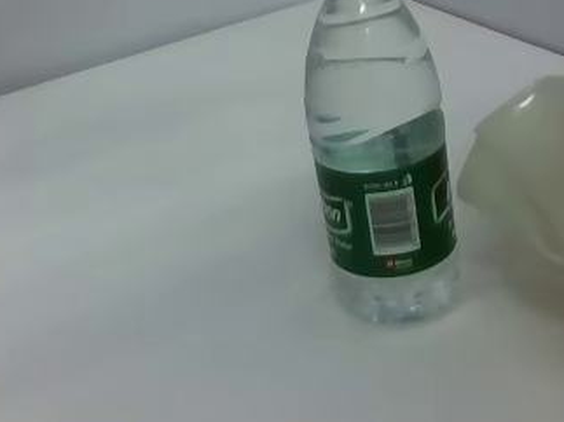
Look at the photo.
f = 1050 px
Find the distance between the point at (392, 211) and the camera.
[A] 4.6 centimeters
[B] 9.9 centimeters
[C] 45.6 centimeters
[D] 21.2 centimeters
C
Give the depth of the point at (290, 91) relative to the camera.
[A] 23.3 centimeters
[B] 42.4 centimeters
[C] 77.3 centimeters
C
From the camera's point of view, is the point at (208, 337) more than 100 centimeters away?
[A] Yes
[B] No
B
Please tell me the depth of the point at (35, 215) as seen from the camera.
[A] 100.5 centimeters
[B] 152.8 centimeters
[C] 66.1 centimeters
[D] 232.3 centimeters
C
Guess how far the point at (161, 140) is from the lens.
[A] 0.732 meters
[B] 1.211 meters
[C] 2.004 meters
A
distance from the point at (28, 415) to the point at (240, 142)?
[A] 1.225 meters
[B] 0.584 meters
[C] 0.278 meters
C
